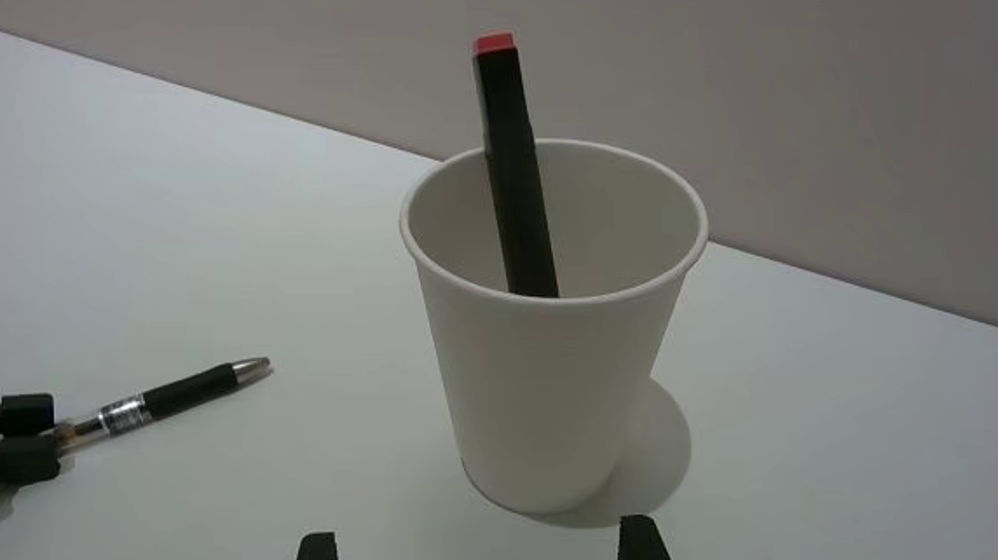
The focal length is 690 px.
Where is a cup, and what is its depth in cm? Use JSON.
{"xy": [545, 375], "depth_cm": 19.1}
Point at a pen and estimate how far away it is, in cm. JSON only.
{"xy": [129, 414], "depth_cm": 30.0}
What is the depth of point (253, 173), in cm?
46.6
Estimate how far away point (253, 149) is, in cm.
48.7
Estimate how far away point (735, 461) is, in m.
0.283
